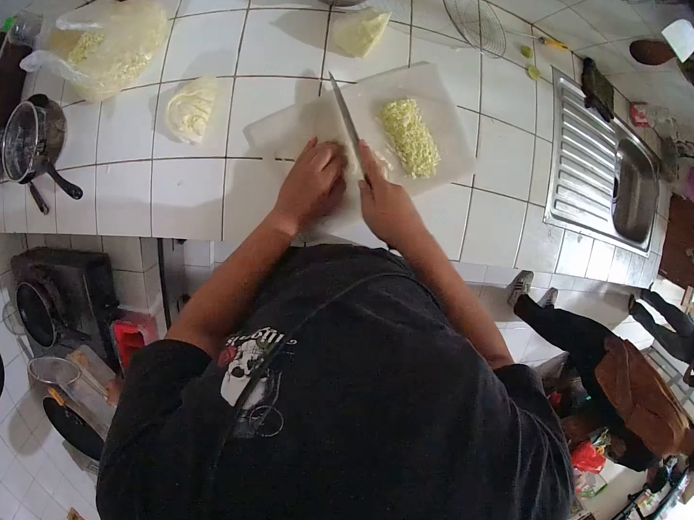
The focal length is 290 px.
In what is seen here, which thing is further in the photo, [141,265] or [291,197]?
[141,265]

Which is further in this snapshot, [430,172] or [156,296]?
[156,296]

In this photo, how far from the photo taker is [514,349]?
172.5 centimetres

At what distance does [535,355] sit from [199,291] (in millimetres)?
2343

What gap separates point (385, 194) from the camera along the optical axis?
423mm

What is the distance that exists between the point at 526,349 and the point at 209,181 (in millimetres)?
2192

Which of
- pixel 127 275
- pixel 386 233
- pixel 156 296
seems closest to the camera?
pixel 386 233

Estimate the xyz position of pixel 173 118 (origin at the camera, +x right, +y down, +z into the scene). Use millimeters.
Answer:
(-298, -255, 403)

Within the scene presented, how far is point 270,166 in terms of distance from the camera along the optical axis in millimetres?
481

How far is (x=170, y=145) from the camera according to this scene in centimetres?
44.4

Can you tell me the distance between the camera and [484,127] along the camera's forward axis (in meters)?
0.502

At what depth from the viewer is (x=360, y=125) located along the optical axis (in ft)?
1.561

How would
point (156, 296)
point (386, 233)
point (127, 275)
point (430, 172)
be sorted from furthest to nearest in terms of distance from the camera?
point (156, 296) > point (127, 275) > point (430, 172) > point (386, 233)

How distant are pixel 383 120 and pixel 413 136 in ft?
0.193

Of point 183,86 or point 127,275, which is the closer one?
point 183,86

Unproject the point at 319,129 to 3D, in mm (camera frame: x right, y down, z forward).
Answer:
(-44, -228, 472)

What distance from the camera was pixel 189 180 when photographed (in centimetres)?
47.1

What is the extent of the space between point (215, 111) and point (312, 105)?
17.5 cm

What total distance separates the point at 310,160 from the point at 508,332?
171.3 centimetres

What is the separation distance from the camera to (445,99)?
0.480 meters

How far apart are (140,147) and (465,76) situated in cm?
65.1

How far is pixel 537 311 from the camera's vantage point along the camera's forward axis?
1603mm

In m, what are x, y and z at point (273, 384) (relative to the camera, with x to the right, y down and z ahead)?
(-0.050, 0.086, 0.185)
